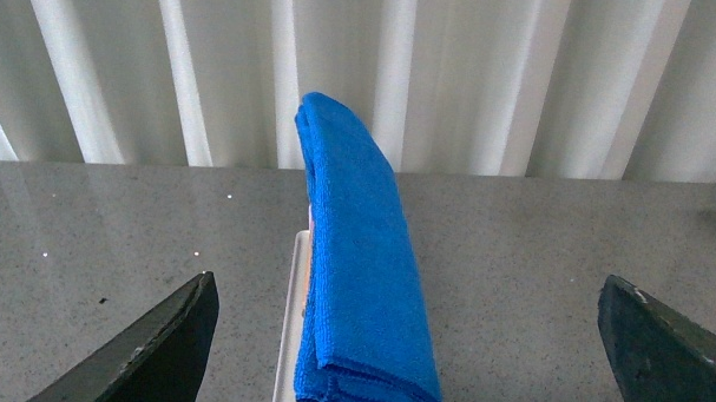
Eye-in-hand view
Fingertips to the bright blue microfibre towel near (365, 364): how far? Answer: 18 cm
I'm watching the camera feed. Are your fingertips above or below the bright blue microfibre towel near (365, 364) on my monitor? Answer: above
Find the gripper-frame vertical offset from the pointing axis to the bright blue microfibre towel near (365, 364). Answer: down by 15 cm
